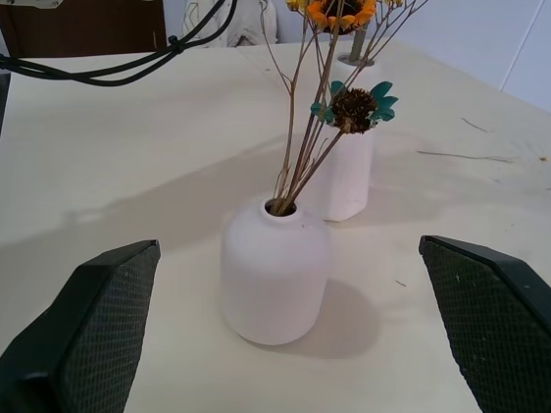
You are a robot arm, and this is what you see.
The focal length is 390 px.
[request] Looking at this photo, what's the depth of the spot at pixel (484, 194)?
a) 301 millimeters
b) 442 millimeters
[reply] b)
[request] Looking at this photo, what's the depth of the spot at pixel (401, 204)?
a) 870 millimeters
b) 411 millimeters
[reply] b)
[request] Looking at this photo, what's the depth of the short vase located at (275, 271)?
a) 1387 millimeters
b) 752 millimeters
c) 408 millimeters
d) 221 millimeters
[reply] d)
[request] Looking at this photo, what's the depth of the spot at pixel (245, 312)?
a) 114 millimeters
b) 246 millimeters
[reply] b)
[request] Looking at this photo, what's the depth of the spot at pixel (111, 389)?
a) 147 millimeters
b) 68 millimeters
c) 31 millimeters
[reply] b)
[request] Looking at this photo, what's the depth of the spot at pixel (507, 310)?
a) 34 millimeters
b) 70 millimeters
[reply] b)
